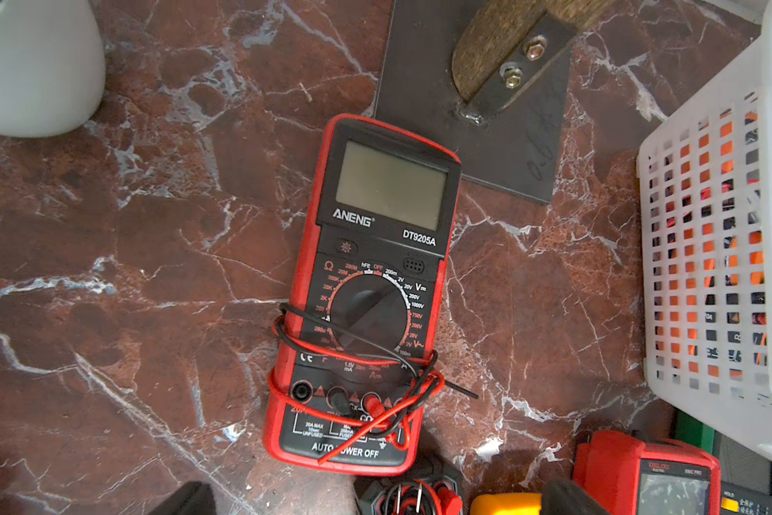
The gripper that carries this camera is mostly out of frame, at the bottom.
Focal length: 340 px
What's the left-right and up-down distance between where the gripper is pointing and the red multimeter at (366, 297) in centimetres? Left 0.5 centimeters and up 0.5 centimeters
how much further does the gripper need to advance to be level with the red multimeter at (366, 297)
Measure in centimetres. Approximately 11.0 centimeters
